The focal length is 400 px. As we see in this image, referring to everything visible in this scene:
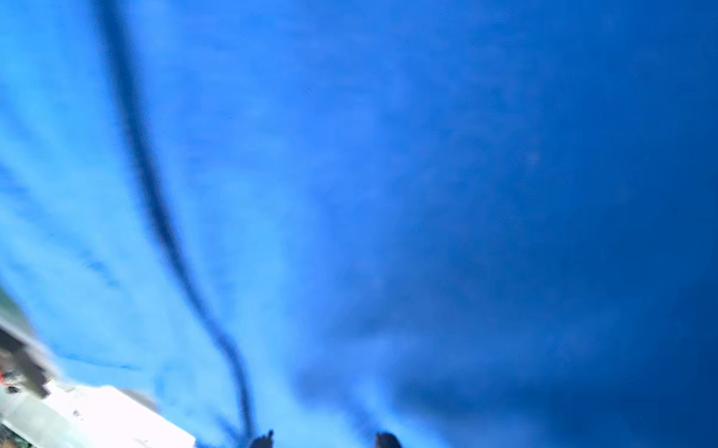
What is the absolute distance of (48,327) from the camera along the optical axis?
5.32 inches

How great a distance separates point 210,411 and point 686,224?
0.13 meters

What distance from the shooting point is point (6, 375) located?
277 millimetres

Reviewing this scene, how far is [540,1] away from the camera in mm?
45

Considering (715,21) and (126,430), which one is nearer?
(715,21)

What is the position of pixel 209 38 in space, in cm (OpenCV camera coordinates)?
(-1.9, -2.2, 5.0)

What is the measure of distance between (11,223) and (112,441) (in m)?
0.27

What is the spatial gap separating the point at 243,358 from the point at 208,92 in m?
0.07

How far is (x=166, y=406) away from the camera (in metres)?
0.14

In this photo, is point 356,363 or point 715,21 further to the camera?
point 356,363

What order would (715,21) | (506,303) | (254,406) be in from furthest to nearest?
1. (254,406)
2. (506,303)
3. (715,21)

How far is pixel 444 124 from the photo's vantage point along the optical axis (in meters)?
0.05

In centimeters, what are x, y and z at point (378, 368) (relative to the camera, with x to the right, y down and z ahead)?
(0.4, 2.9, 8.7)

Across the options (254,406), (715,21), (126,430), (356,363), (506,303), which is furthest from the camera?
(126,430)

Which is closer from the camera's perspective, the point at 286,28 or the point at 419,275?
the point at 286,28

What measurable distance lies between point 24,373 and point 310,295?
292 millimetres

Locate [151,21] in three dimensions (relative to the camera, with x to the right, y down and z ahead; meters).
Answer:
(-0.027, -0.024, 0.049)

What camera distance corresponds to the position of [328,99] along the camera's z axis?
0.172ft

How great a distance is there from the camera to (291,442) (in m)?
0.12

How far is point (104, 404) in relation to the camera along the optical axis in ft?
0.77

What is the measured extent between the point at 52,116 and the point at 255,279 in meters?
0.05

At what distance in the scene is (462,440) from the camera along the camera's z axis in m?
0.09
